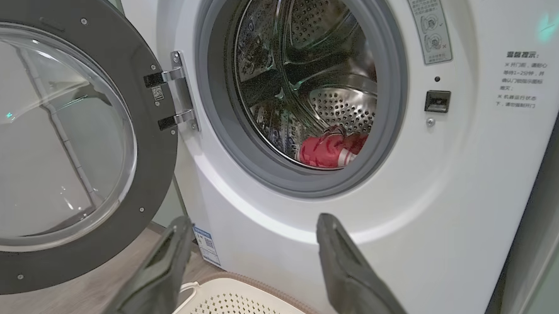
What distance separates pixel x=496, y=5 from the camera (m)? 0.262 m
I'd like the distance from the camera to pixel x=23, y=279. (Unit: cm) 41.2 cm
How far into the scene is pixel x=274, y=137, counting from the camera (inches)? 24.8 in
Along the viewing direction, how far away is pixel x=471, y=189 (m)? 0.337 m
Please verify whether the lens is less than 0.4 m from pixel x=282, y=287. no
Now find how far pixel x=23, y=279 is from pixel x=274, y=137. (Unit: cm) 48.7 cm
